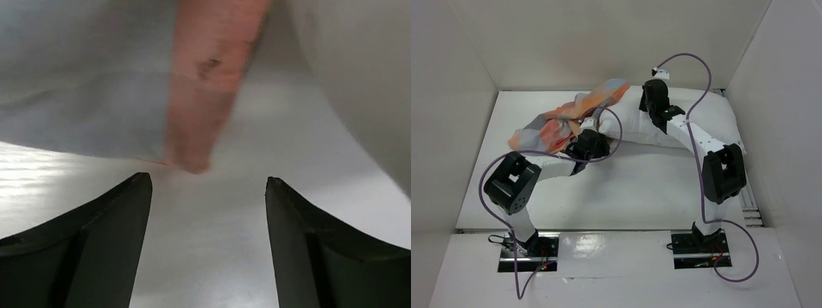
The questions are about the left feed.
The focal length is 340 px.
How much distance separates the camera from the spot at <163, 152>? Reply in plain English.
Looks like 6.8 in.
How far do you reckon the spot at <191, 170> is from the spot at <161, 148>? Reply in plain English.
I'd say 1.1 in.
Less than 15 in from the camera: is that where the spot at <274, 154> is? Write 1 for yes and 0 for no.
1
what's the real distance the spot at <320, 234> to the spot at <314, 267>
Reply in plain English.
Somewhere around 0.5 in.
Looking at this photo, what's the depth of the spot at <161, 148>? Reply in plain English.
About 6.7 in.
